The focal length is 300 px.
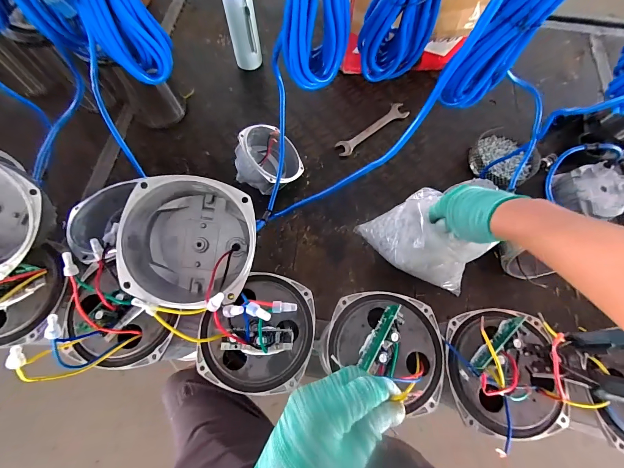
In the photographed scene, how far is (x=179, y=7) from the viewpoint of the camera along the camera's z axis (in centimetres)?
87.4

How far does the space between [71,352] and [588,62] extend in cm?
130.9

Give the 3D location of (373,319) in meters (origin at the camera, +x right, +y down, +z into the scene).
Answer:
(0.073, 0.101, 0.350)

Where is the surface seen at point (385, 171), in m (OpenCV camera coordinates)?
(0.174, -0.147, 0.701)

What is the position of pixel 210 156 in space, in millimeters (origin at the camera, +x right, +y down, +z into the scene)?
(-235, -178, 683)

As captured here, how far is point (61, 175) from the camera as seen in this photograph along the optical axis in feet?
2.125

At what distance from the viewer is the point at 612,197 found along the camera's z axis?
599 millimetres

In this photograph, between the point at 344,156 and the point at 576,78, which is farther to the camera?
the point at 576,78

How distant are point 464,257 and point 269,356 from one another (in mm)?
327

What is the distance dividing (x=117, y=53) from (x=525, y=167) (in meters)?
0.810

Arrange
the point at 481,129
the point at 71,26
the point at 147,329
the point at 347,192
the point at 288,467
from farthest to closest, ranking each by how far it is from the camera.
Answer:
the point at 481,129, the point at 347,192, the point at 71,26, the point at 147,329, the point at 288,467

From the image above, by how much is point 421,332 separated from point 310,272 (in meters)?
0.293

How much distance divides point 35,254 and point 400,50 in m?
0.511

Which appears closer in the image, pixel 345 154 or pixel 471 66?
pixel 471 66

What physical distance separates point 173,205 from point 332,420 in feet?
0.926

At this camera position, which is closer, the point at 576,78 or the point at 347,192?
the point at 347,192

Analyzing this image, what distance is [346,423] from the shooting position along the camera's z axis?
22.8 centimetres

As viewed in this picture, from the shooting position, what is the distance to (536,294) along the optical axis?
0.579 m

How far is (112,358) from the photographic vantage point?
0.326 m

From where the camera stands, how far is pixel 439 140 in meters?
0.715

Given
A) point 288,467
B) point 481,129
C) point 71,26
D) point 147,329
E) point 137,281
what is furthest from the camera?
point 481,129

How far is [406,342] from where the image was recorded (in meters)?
0.341

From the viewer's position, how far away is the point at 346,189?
0.677 meters
